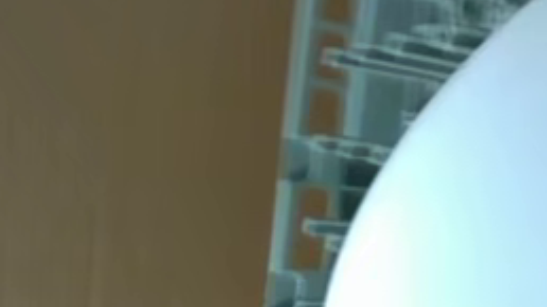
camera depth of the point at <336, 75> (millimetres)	485
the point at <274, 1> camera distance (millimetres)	654
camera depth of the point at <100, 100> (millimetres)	621
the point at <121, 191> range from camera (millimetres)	624
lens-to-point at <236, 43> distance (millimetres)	646
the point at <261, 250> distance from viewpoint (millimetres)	652
